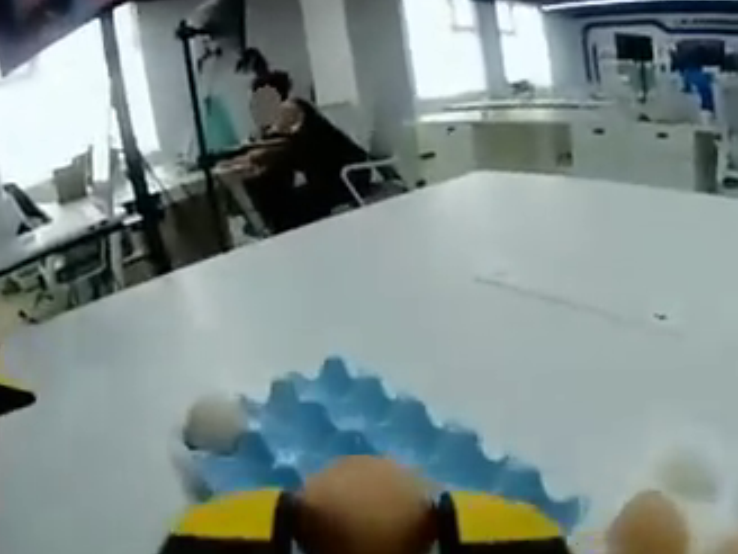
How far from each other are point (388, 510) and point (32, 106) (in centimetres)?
481.4

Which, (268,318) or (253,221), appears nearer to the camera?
(268,318)

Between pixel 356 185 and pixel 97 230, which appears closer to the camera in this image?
pixel 97 230

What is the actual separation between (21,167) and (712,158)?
532.8 cm

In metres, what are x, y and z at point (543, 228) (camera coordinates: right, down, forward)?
(0.282, -0.078, 0.725)

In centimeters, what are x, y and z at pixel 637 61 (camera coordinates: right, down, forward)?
(328.9, -261.6, 466.2)

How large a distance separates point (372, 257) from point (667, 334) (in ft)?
1.427

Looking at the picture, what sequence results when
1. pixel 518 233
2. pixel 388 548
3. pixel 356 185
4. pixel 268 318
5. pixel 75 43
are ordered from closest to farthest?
1. pixel 388 548
2. pixel 268 318
3. pixel 518 233
4. pixel 356 185
5. pixel 75 43

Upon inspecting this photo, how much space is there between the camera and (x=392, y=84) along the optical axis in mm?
4517

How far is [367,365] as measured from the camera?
428 mm

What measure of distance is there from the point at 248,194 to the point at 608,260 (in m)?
2.068

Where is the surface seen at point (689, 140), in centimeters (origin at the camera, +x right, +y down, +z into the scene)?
(169.7, -71.6, 200.7)

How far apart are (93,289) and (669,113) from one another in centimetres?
319.6

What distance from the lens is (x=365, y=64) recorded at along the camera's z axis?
167.20 inches

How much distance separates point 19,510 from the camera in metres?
0.265

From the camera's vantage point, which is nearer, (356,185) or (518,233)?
(518,233)

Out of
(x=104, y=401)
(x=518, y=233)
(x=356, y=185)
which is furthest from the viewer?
(x=356, y=185)

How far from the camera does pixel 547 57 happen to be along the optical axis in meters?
6.172

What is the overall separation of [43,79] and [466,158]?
3.885 m

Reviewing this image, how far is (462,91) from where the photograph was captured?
19.105 feet

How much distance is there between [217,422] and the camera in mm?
296

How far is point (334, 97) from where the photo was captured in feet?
14.730

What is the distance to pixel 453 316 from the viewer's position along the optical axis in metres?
0.491
